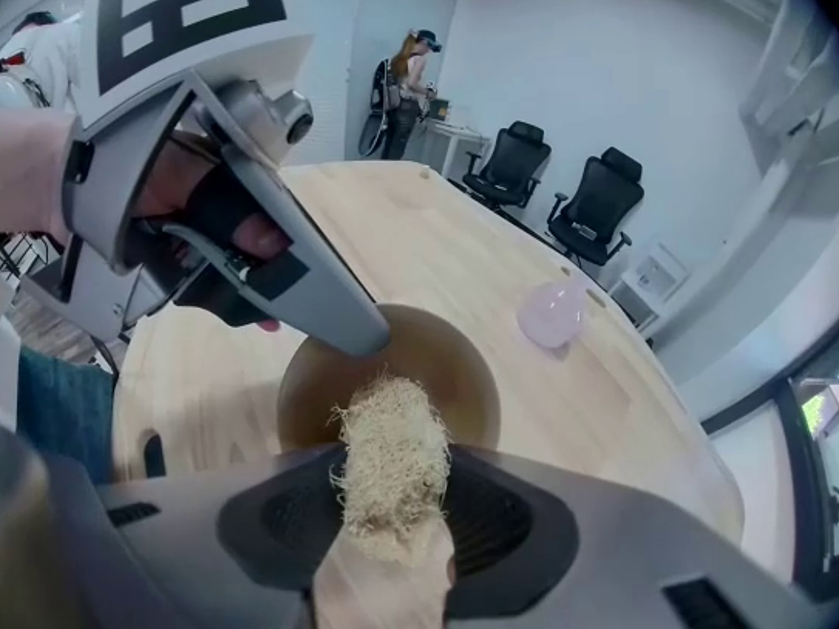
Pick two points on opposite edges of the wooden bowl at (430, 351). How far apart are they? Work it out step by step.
Real size ≈ 11.9 cm
Edges: (282, 378), (491, 375)
Size in pixels = sqrt((491 - 282)^2 + (378 - 375)^2) = 209 px
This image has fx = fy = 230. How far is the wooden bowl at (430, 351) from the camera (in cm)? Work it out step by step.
Depth = focal length * real size / size in pixels = 230 * 11.9 / 209 = 13.1 cm
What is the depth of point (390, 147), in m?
1.891
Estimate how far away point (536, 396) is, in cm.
22.3
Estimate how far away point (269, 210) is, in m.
0.061
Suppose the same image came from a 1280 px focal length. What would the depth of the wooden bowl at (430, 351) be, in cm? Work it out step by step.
Depth = focal length * real size / size in pixels = 1280 * 11.9 / 209 = 72.9 cm
